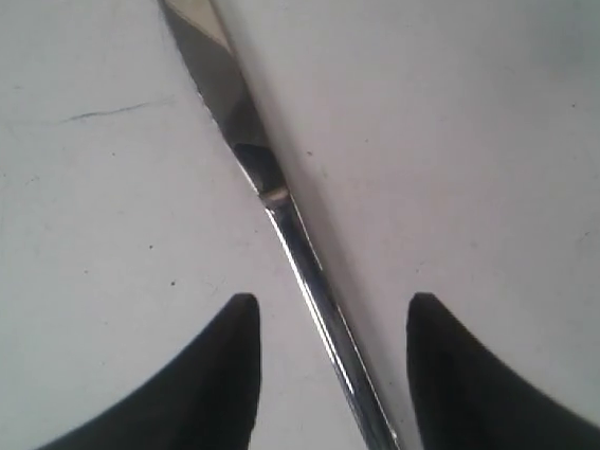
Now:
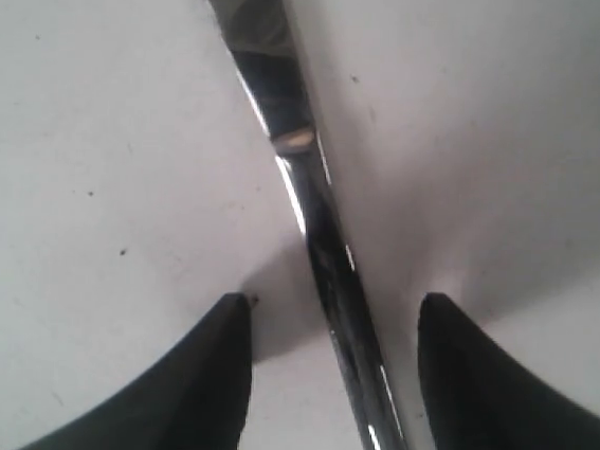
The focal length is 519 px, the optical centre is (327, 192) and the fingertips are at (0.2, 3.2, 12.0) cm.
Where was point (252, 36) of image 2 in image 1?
[241, 133]
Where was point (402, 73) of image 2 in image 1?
[340, 145]
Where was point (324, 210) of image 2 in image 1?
[303, 242]
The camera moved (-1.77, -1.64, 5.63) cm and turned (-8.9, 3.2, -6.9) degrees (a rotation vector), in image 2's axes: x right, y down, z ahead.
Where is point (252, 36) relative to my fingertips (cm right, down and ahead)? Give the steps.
In image 1: (241, 133)
Lens distortion: small
Without the rotation = (241, 133) rotated by (8.9, -3.2, 6.9) degrees = (221, 36)
Disparity in x = 221 - 252 = -31 px
Pixels from centre = 221 - 327 = -106 px
Depth = (focal length × move right - pixels from centre × move ahead) / disparity = (519 × (-1.77) - (-106) × 5.63) / (-31) = (-918.63 - (-596.78)) / (-31) = -321.85 / (-31) = 10.4 cm
Right of the camera = (x - centre x) × depth / focal length = (252 - 327) × 10.4 / 519 = -1.5 cm
Down from the camera = (y - centre y) × depth / focal length = (36 - 192) × 10.4 / 519 = -3.1 cm
Offset = (right, down, depth) - fingertips = (-1.5, -3.1, 10.4) - (0.2, 3.2, 12.0) = (-1.7, -6.3, -1.6) cm
Between the fingers? no
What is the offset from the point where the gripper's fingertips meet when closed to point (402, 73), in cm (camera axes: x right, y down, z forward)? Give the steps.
In image 1: (340, 145)
Lens distortion: small
Without the rotation = (340, 145) rotated by (8.9, -3.2, 6.9) degrees = (322, 62)
Disparity in x = 322 - 402 = -80 px
Pixels from centre = 322 - 327 = -5 px
Depth = (focal length × move right - pixels from centre × move ahead) / disparity = (519 × (-1.77) - (-5) × 5.63) / (-80) = (-918.63 - (-28.15)) / (-80) = -890.48 / (-80) = 11.1 cm
Right of the camera = (x - centre x) × depth / focal length = (402 - 327) × 11.1 / 519 = 1.6 cm
Down from the camera = (y - centre y) × depth / focal length = (73 - 192) × 11.1 / 519 = -2.5 cm
Offset = (right, down, depth) - fingertips = (1.6, -2.5, 11.1) - (0.2, 3.2, 12.0) = (1.4, -5.7, -0.9) cm
Between the fingers? no
